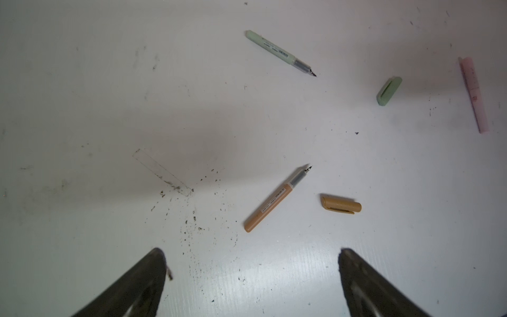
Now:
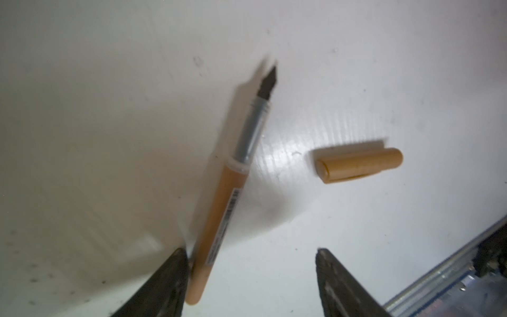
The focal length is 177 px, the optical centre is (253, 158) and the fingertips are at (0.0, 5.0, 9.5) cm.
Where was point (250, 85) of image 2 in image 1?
[301, 168]
